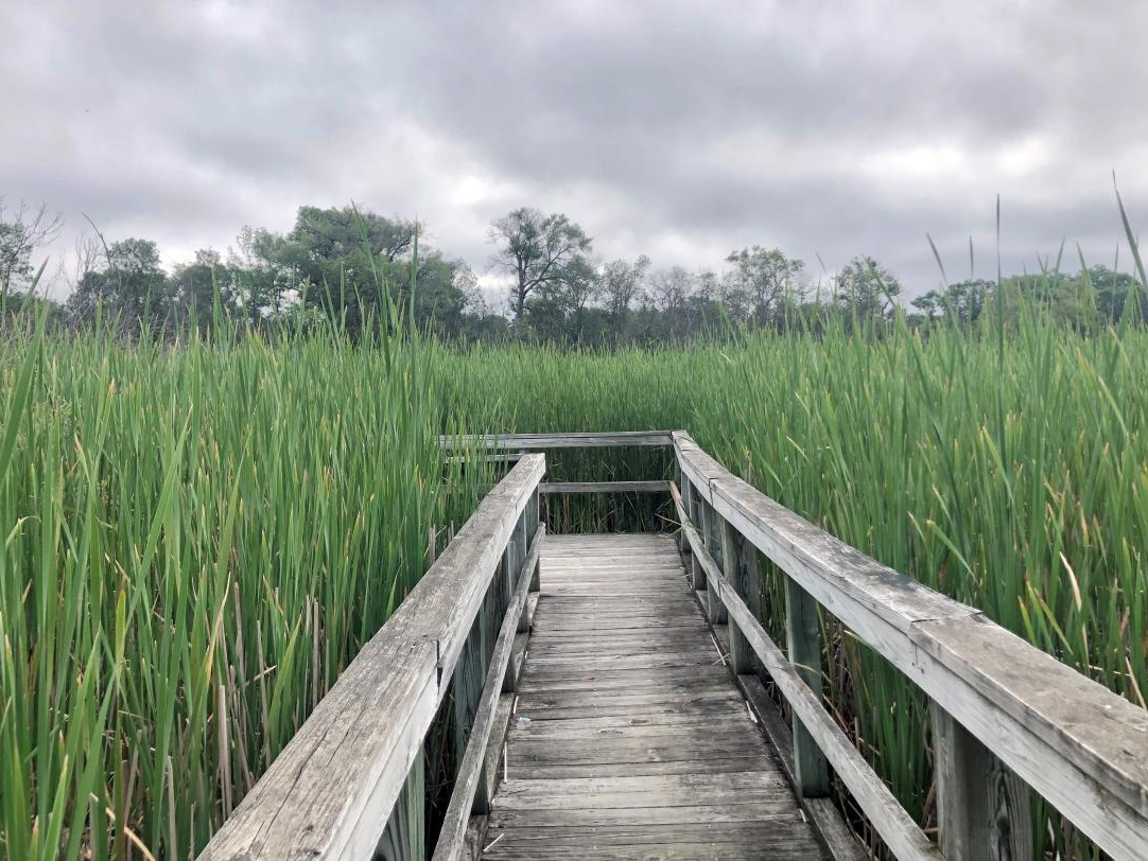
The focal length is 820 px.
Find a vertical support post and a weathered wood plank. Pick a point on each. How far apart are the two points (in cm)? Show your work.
Vertical support post: pixel (813, 678), depth ≈ 279.9 cm
Weathered wood plank: pixel (646, 790), depth ≈ 305.1 cm
Gap across the image ≈ 75.3 cm
Depth gap = 305.1 − 279.9 = 25.2 cm
Total distance = √(gap across the image² + depth gap²) = √(75.3² + 25.2²) = 79.4 cm
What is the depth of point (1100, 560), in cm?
215.0
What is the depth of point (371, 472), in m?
2.686
